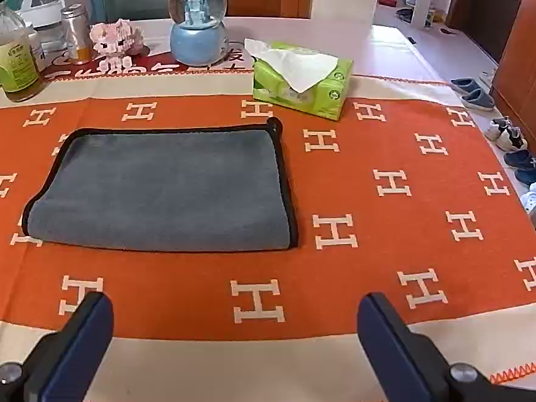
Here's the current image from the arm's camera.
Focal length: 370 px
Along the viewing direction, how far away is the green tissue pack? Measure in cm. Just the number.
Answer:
49.3
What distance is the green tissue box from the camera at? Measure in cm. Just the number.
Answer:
49.6
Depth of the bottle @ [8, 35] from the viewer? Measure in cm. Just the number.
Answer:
48.0
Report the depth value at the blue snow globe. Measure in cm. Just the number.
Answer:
55.6
